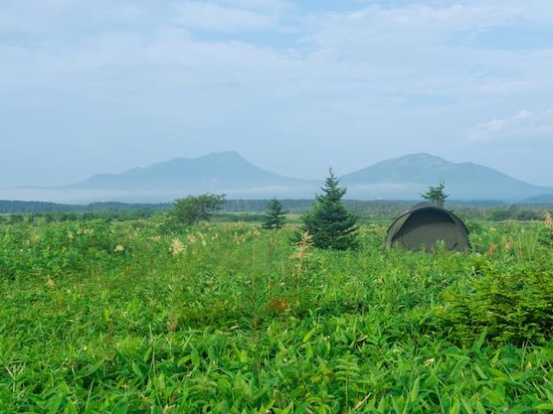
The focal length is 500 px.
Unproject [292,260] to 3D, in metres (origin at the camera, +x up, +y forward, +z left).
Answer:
(-0.96, 8.96, -0.29)

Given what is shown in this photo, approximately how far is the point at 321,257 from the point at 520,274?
537cm

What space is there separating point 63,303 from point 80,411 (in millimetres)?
3973

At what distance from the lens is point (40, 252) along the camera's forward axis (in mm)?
11040

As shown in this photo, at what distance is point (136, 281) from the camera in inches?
347

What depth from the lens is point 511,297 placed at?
14.3 feet

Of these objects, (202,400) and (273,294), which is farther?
(273,294)

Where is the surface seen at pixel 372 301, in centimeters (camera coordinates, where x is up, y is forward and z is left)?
(-113, 596, -114)

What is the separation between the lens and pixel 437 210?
1540 cm

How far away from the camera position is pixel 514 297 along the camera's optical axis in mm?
4338

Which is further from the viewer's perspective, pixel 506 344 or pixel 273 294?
pixel 273 294

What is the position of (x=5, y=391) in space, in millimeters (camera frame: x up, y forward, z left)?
(-1307, 3578, 1914)

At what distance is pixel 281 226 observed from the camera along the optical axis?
2784 centimetres

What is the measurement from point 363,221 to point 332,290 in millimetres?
35551

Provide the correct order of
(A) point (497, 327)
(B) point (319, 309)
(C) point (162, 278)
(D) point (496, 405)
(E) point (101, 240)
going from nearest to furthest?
(D) point (496, 405), (A) point (497, 327), (B) point (319, 309), (C) point (162, 278), (E) point (101, 240)

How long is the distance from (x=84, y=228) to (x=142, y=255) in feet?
8.50

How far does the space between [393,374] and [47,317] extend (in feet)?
14.8

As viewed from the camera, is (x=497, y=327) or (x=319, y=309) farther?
(x=319, y=309)

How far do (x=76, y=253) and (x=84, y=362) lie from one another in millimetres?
7180

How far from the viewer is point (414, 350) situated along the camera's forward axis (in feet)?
14.1

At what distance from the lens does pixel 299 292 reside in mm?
5980

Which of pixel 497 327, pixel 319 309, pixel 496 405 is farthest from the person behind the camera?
pixel 319 309

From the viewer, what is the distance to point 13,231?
52.0 feet
